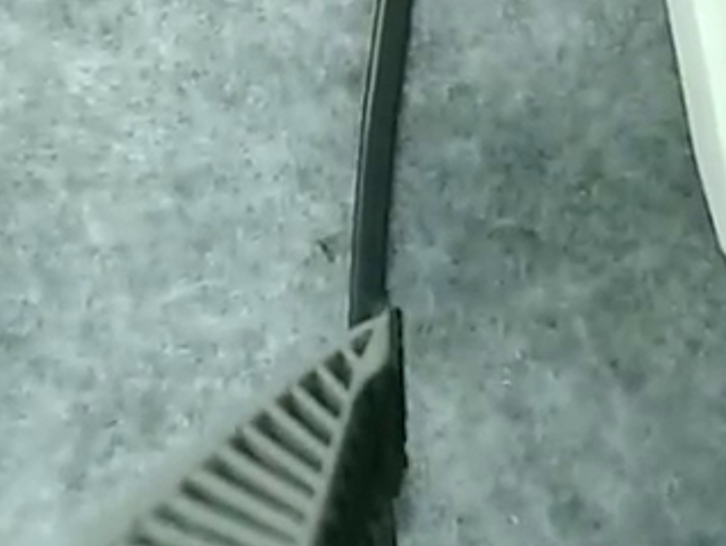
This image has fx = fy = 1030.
Query: Estimate how far from the lens the spot at pixel (71, 234) is. Measure in metres.
Result: 0.170 m.
Query: Work out how far the spot at pixel (176, 119) is from the camera's viewpoint. Measure in metres.
Result: 0.167 m.
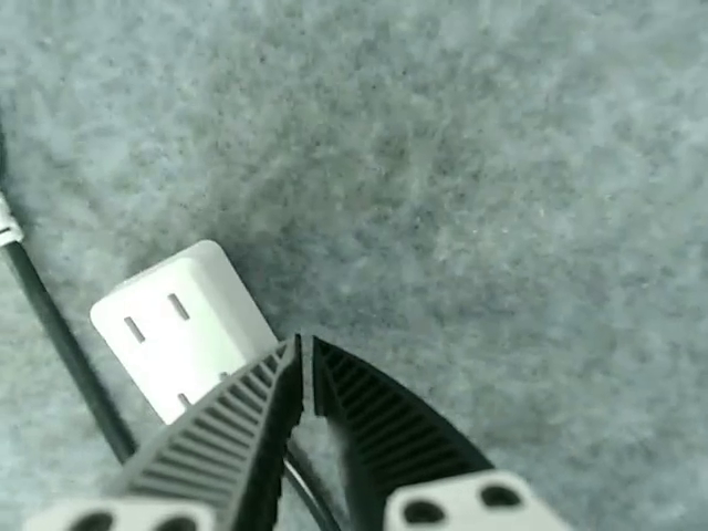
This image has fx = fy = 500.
Query: Estimate how far from the lens the spot at pixel (341, 49) is. Measure in metres.
Result: 0.124 m.
Query: Work out how far the white outlet block at pixel (177, 326) is from the camera's viewpoint. Measure in metres.
Result: 0.116 m.
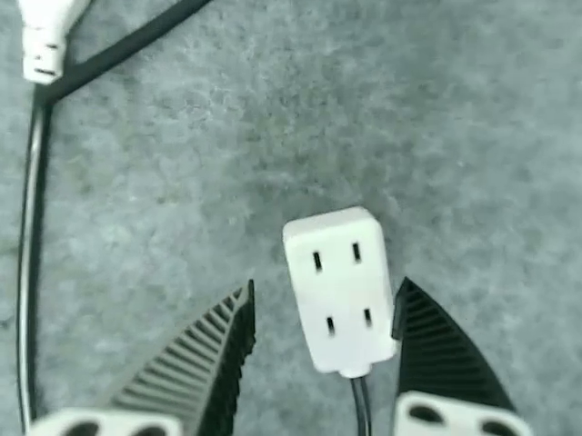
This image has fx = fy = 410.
Query: Estimate how far from the lens the spot at pixel (355, 206) is. Measure in metres.
Result: 0.141 m.
Query: Work out how far the white outlet socket at pixel (340, 291) is from the camera's viewpoint. Measure in metres.
Result: 0.129 m.
